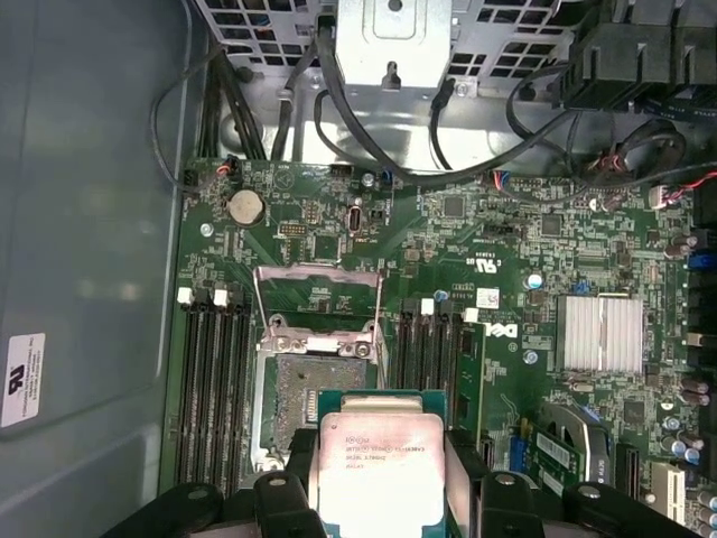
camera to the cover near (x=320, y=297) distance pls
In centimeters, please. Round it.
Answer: 26
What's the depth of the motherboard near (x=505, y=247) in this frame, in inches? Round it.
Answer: 10
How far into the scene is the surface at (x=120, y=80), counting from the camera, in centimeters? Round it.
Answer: 20
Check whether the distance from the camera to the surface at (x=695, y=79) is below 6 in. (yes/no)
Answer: no
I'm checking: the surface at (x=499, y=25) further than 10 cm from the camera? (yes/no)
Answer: yes
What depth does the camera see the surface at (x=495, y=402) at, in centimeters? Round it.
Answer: 26
